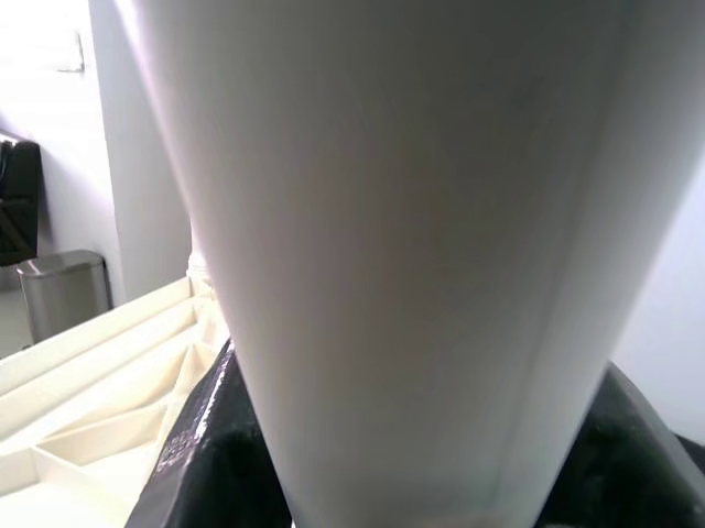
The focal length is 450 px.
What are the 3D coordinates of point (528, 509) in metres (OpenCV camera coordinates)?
(0.024, 0.035, 0.062)

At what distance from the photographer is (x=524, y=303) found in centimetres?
4.9

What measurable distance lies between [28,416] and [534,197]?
0.49 meters

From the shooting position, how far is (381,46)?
0.04 metres

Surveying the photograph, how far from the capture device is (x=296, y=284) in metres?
0.05

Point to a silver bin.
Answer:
(62, 288)

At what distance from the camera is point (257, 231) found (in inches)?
1.86

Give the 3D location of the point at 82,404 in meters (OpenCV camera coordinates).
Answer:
(-0.253, 0.137, 0.415)

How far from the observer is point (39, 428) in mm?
380

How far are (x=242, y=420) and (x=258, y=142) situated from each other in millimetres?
38

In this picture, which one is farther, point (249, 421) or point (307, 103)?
point (249, 421)

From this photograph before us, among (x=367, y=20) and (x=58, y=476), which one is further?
(x=58, y=476)

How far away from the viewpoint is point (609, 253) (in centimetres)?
4.8

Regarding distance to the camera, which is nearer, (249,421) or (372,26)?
(372,26)

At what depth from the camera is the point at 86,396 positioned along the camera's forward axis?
427mm

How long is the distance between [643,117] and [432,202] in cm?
2.1

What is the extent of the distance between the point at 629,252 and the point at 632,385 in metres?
0.03

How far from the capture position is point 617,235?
0.05 m
